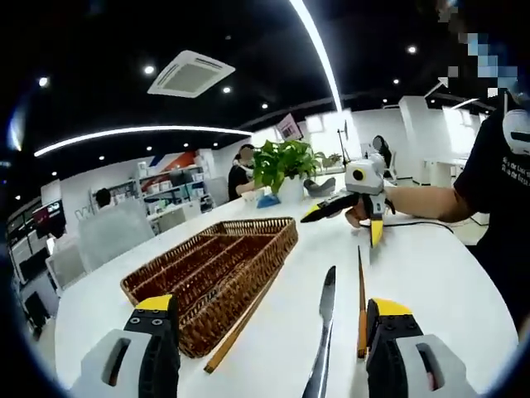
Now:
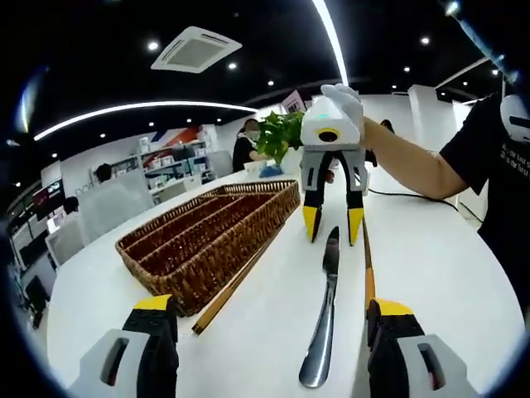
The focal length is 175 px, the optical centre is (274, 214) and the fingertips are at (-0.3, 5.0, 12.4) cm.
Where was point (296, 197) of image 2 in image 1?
[294, 235]
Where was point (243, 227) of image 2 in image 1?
[244, 277]
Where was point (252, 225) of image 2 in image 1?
[253, 272]
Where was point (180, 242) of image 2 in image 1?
[185, 287]
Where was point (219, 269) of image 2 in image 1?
[224, 315]
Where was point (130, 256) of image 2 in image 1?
[137, 299]
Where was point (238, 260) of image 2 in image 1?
[240, 306]
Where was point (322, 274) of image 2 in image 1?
[318, 317]
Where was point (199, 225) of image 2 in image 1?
[202, 271]
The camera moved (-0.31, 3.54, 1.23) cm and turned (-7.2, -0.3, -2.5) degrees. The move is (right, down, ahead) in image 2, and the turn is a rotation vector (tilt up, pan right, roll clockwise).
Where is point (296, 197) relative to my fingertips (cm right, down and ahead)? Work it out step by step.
Match in image 1: (294, 235)
Lens distortion: small
Corrected for the turn = (294, 235) rotated by (7.2, 0.3, 2.5) degrees = (294, 214)
Shift in y = 214 − 197 = 17 px
Pixels from centre = 214 − 214 = 0 px
Depth = (focal length × move down − pixels from centre × move ahead) / shift = (175 × 3.54 − 0 × 1.23) / 17 = (619.5 − 0) / 17 = 619.5 / 17 = 36.4 cm
Right of the camera ≈ 4.8 cm
Down from the camera ≈ -3.6 cm
From the fingertips = (right, down, depth) − fingertips = (4.8, -3.6, 36.4) − (-0.3, 5.0, 12.4) = (5.1, -8.6, 24.0) cm
Is that point where the fingertips would close? no
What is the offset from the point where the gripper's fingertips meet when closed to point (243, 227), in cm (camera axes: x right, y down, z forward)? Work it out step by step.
Match in image 1: (244, 277)
Lens distortion: too large to triangulate
Depth by eye ≈ 21.2 cm
Right of the camera = (x − centre x) × depth / focal length = (243 − 274) × 21.2 / 175 = -3.8 cm
Down from the camera = (y − centre y) × depth / focal length = (227 − 214) × 21.2 / 175 = 1.6 cm
From the fingertips = (right, down, depth) − fingertips = (-3.8, 1.6, 21.2) − (-0.3, 5.0, 12.4) = (-3.5, -3.4, 8.8) cm
Is that point where the fingertips would close? no
